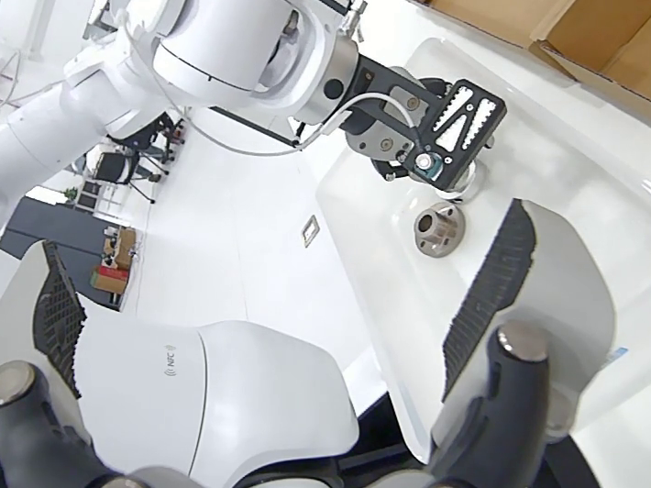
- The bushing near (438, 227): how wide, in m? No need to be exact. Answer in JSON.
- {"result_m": 0.05}
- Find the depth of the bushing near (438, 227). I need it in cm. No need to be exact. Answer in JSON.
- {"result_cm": 41}
